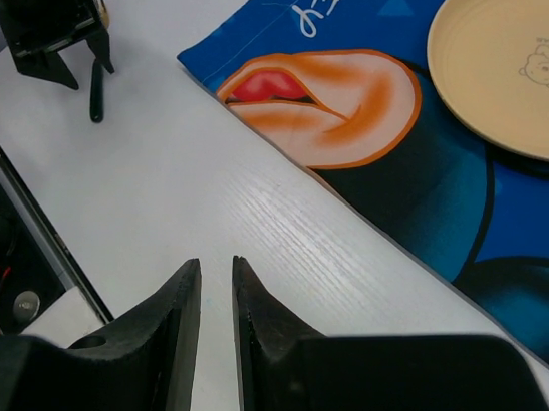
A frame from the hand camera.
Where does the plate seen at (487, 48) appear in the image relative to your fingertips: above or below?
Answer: Above.
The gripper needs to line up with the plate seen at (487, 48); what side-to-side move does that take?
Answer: 227 mm right.
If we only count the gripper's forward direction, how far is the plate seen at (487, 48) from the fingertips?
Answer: Around 245 mm.
